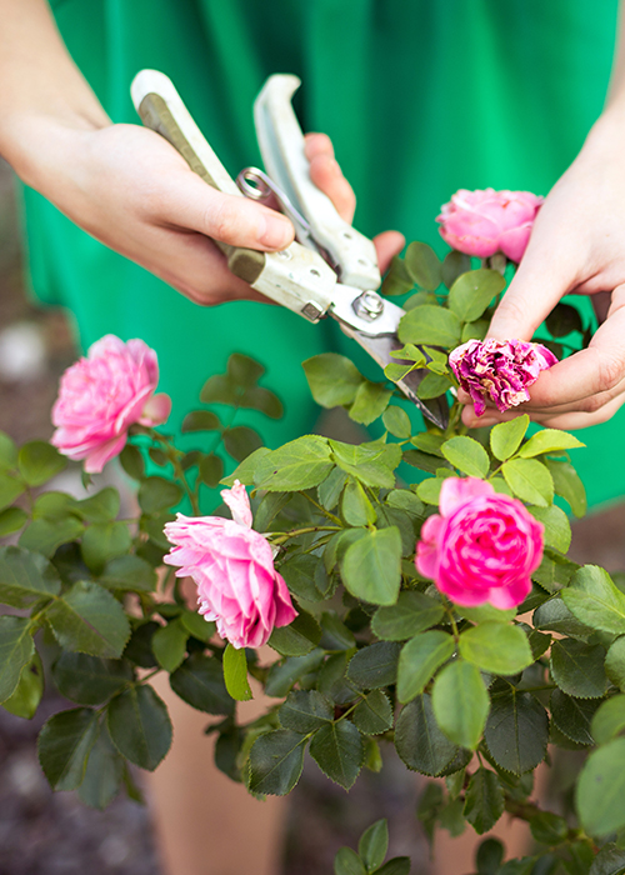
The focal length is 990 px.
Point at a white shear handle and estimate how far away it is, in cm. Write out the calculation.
Location: (301, 186)
Endpoints: (261, 91), (364, 289)
Size in the image = √((364 − 261)² + (289 − 91)²) = 223 px
True size ≈ 10.9 cm
Depth = focal length × true size / size in the image = 990 × 10.9 / 223 = 48.4 cm
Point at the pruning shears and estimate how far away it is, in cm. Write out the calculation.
Location: (311, 213)
Endpoints: (154, 70), (446, 423)
Size in the image = √((446 − 154)² + (423 − 70)²) = 458 px
True size ≈ 20.8 cm
Depth = focal length × true size / size in the image = 990 × 20.8 / 458 = 45.0 cm
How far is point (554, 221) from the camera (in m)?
0.405
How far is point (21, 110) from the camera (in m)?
0.477
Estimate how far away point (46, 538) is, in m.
0.406
